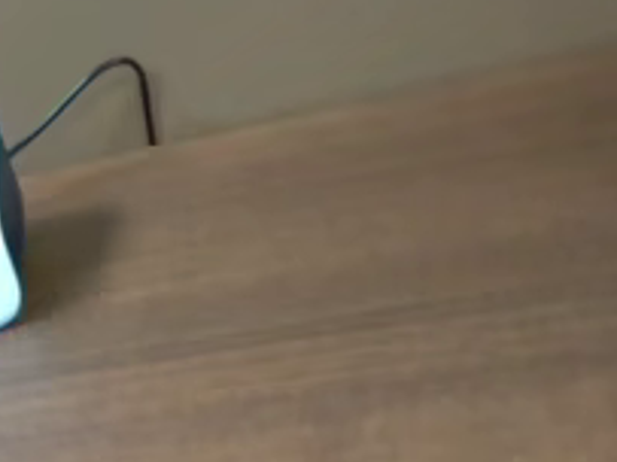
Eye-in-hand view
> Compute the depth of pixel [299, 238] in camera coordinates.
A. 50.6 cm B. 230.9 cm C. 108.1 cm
A. 50.6 cm
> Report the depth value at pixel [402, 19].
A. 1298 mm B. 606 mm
B. 606 mm
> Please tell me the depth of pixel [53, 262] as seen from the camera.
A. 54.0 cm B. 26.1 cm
A. 54.0 cm
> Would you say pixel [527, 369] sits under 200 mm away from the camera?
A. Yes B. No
B. No
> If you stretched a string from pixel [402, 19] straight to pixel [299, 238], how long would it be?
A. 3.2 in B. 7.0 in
B. 7.0 in
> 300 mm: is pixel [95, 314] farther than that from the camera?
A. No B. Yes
B. Yes
